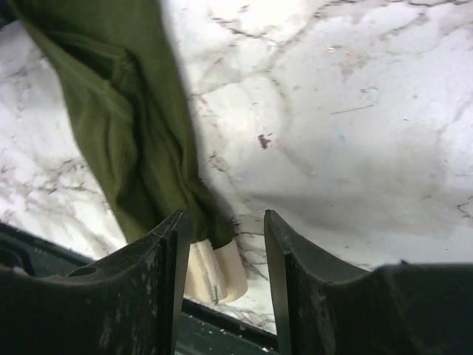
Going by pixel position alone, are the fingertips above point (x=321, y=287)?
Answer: yes
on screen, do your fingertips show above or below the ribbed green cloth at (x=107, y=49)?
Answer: below
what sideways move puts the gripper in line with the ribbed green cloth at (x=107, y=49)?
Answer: left: 6 cm
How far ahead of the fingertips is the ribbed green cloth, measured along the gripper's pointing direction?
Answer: approximately 7 cm
